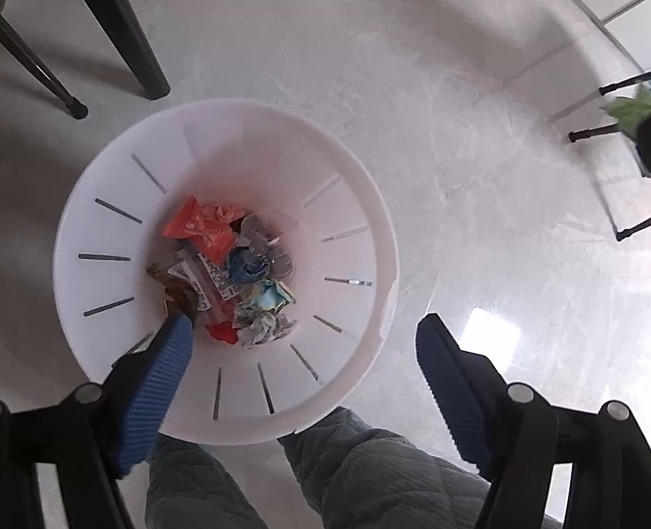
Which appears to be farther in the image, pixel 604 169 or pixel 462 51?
pixel 604 169

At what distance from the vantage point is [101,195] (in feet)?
0.748

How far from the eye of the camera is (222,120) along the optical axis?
0.842 ft

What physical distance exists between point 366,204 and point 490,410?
0.223 meters

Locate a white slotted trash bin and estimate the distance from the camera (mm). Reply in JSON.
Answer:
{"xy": [96, 224], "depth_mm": 232}

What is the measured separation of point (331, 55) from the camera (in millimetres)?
774

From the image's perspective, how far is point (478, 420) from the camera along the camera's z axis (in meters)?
0.076

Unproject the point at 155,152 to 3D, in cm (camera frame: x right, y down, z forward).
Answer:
(-13.1, -8.4, 25.2)

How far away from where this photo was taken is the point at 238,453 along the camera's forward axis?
2.409 feet

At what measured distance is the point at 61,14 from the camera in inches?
23.84

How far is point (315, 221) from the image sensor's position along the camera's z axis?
1.265 feet

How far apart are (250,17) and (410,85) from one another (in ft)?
1.416

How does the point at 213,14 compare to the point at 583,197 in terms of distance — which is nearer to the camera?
the point at 213,14

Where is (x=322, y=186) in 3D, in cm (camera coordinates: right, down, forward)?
(-0.2, -7.0, 32.4)

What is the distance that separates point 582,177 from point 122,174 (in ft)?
4.234

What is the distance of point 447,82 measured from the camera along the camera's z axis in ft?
2.796

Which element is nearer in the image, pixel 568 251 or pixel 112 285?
pixel 112 285

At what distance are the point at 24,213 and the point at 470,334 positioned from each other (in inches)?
43.00
